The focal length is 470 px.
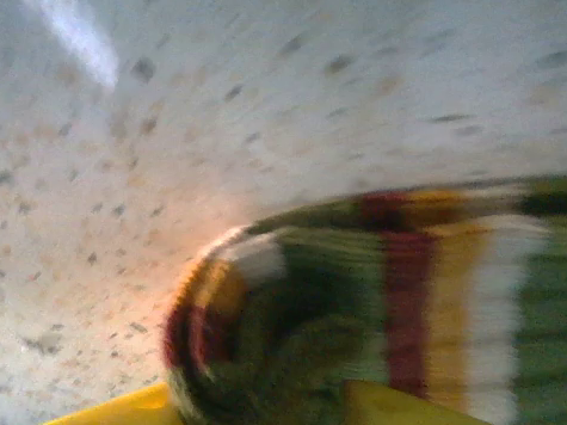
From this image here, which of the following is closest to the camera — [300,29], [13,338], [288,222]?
[300,29]

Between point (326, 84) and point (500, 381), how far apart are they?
0.07 metres

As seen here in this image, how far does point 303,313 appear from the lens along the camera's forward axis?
88 mm

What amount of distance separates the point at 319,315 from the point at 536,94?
52 millimetres

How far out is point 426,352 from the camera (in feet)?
0.32

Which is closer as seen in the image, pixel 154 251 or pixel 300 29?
pixel 300 29

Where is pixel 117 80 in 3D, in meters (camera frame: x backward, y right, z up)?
(-0.070, -0.025, 0.020)

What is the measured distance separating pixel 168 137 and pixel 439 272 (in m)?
0.05

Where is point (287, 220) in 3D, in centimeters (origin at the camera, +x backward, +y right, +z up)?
(-8.9, 0.1, -0.2)

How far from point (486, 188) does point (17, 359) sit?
119 millimetres

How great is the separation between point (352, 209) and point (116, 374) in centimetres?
8.2

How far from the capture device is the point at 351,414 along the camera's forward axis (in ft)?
0.24

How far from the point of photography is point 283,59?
0.226ft

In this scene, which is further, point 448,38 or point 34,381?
point 34,381

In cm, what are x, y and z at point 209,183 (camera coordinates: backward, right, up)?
(-8.3, -1.3, 0.5)

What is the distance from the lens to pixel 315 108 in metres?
0.07

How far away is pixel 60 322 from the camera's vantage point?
10.7cm

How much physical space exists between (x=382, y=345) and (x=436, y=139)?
42 mm

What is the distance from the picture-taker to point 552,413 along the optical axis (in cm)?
10.6

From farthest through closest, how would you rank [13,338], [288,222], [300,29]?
[13,338], [288,222], [300,29]

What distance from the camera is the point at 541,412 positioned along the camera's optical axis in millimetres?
106

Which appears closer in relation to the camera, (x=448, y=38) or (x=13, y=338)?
(x=448, y=38)

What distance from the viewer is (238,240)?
8.9 cm
